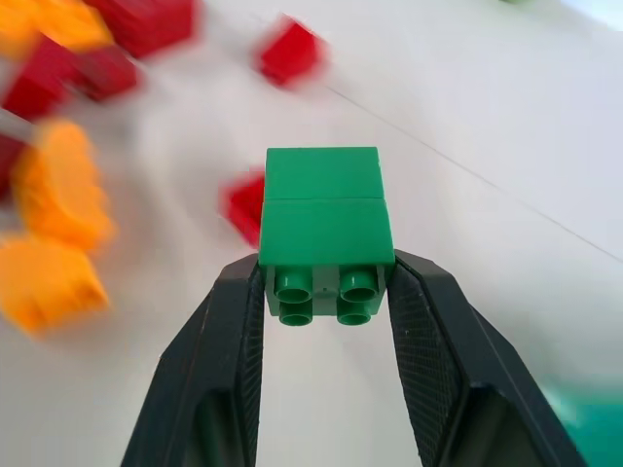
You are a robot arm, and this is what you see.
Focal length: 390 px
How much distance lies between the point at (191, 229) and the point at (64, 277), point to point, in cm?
6.4

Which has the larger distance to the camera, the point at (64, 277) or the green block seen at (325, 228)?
point at (64, 277)

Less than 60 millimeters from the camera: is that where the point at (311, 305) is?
Nope.

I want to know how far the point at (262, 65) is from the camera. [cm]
26.4

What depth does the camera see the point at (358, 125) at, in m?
0.271

